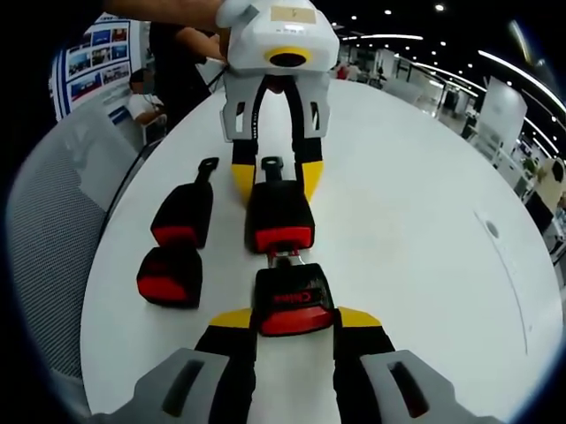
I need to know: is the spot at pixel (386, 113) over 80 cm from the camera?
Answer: no
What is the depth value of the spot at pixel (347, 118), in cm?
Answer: about 41.2 cm
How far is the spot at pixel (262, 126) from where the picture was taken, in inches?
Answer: about 13.8 in
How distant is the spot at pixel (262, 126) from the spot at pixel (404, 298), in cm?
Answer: about 37.3 cm
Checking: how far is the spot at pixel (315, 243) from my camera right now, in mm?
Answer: about 170 mm
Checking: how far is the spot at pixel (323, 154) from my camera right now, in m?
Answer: about 0.278 m
